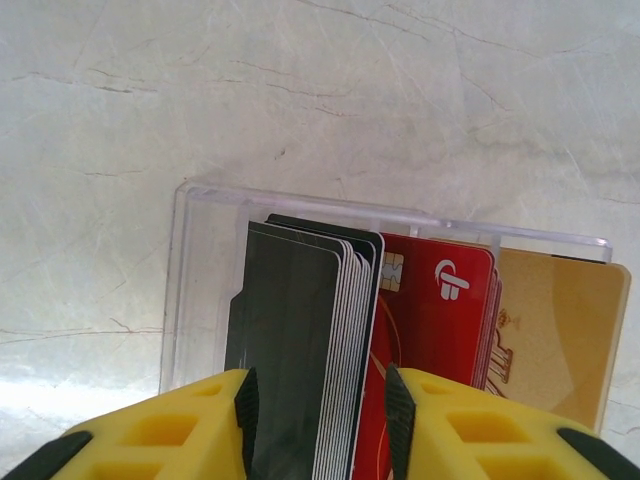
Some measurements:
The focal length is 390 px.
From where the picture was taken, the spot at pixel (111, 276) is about 13.1 centimetres away.
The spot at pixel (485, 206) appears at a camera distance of 16.9 centimetres.
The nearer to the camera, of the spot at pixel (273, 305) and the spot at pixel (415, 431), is the spot at pixel (415, 431).
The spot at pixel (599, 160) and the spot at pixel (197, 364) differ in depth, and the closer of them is the spot at pixel (197, 364).
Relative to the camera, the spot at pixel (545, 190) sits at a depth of 17.8 centimetres.
